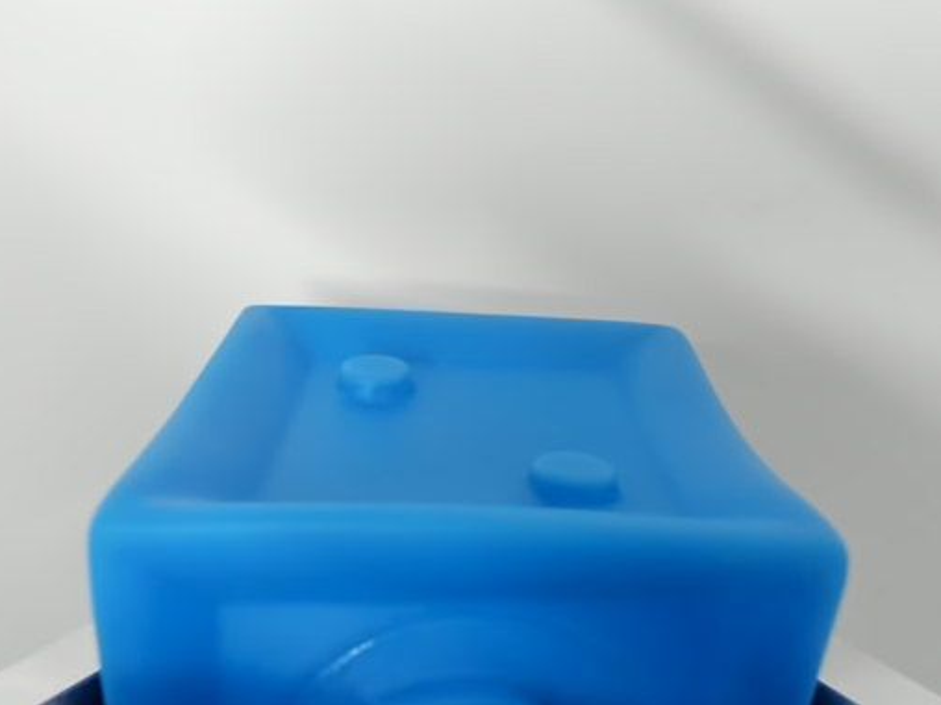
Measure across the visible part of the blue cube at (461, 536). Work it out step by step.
Actual span ≈ 5.6 cm
Edges: (91, 536), (838, 536)
Span in the image = 838 − 91 = 747 px
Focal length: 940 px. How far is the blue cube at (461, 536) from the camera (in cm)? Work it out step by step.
Depth = focal length × actual span / span in the image = 940 × 5.6 / 747 = 7.0 cm
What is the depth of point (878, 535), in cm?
14.8
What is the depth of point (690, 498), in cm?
7.7
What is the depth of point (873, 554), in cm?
14.9
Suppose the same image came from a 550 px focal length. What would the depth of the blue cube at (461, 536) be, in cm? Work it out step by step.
Depth = focal length × actual span / span in the image = 550 × 5.6 / 747 = 4.1 cm
